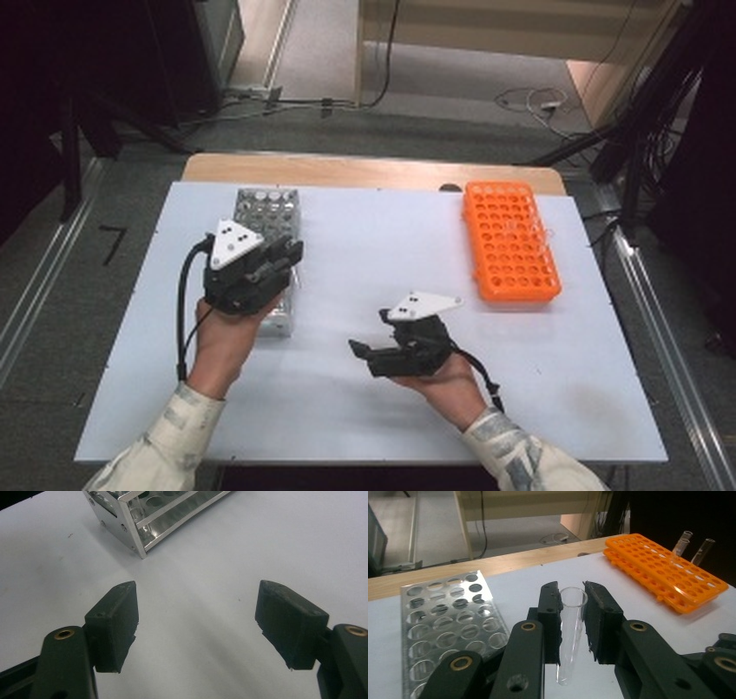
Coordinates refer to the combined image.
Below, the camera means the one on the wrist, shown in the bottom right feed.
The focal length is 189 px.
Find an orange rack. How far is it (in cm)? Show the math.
Location: (662, 573)
Opposite edges: (605, 542), (707, 601)
Apparent size = √((707 − 605)² + (601 − 542)²) = 118 px
Physical size ≈ 23.9 cm
Distance from the camera = focal length × physical size ÷ apparent size = 189 × 23.9 ÷ 118 = 38.3 cm
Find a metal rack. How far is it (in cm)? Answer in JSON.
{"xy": [450, 621], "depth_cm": 21.1}
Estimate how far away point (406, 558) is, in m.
1.52
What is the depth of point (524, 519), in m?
2.30
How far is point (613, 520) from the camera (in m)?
1.43
